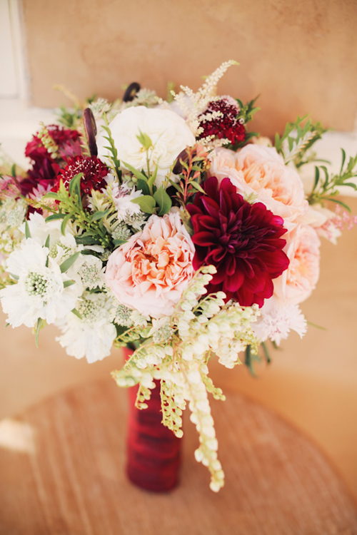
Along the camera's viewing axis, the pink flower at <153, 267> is 0.383 meters out.
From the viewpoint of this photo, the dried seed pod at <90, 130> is 0.398 meters away.
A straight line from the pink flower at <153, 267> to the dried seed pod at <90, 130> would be 0.135 meters long.
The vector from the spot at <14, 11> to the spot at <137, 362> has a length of 0.455 meters.
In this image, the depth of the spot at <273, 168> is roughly 0.422 meters.
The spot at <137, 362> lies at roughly 0.385 meters from the camera.
